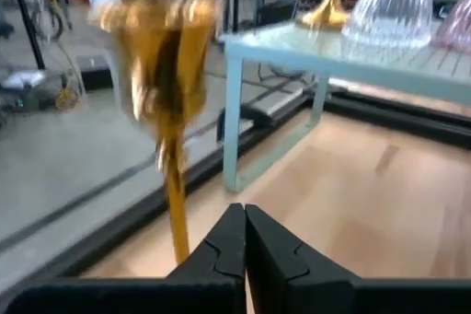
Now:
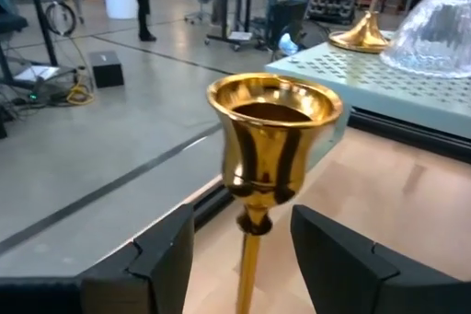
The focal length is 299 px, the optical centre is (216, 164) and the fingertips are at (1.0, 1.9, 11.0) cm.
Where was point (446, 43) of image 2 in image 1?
[400, 13]
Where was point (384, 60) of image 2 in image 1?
[345, 32]
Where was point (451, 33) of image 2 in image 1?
[403, 3]
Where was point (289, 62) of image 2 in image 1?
[254, 38]
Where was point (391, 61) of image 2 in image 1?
[351, 32]
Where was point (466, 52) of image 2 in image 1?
[420, 21]
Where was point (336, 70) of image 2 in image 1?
[302, 46]
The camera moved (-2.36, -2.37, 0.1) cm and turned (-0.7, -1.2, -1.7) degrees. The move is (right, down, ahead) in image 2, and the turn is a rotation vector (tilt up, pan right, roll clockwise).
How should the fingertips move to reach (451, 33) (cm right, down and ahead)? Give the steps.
In image 1: (403, 3)
Lens distortion: small
With the camera's turn undone = (403, 3) rotated by (0.7, 1.2, 1.7) degrees = (418, 2)
Shift in x = 418 - 451 = -33 px
Pixels from centre = 418 - 216 = 202 px
Depth = (focal length * move right - pixels from centre * move ahead) / shift = (299 * (-2.36) - 202 * 0.1) / (-33) = (-705.64 - 20.2) / (-33) = -725.84 / (-33) = 22.0 cm
Right of the camera ≈ 17.5 cm
Down from the camera ≈ -9.8 cm
Offset = (right, down, depth) - fingertips = (17.5, -9.8, 22.0) - (1.0, 1.9, 11.0) = (16.5, -11.7, 11.0) cm
Is that point where the fingertips would close? no
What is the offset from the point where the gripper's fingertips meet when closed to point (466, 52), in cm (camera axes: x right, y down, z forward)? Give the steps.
In image 1: (420, 21)
Lens distortion: small
With the camera's turn undone = (420, 21) rotated by (0.7, 1.2, 1.7) degrees = (435, 21)
Shift in x = 435 - 466 = -31 px
Pixels from centre = 435 - 216 = 219 px
Depth = (focal length * move right - pixels from centre * move ahead) / shift = (299 * (-2.36) - 219 * 0.1) / (-31) = (-705.64 - 21.9) / (-31) = -727.54 / (-31) = 23.5 cm
Right of the camera ≈ 19.9 cm
Down from the camera ≈ -9.0 cm
Offset = (right, down, depth) - fingertips = (19.9, -9.0, 23.5) - (1.0, 1.9, 11.0) = (18.9, -10.9, 12.5) cm
Is that point where the fingertips would close? no
